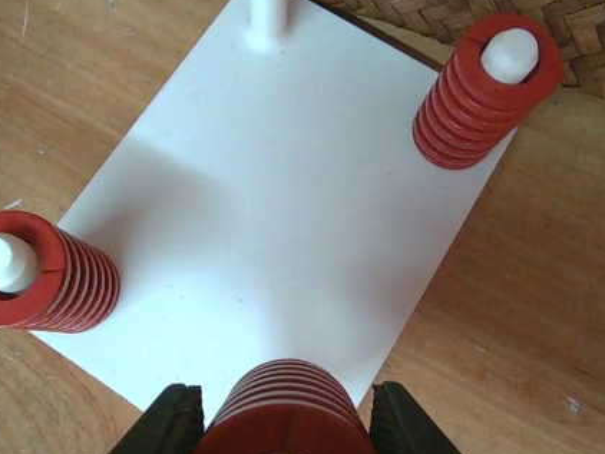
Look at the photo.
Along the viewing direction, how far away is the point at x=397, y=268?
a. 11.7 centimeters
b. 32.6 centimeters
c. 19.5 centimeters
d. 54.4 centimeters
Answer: c. 19.5 centimeters
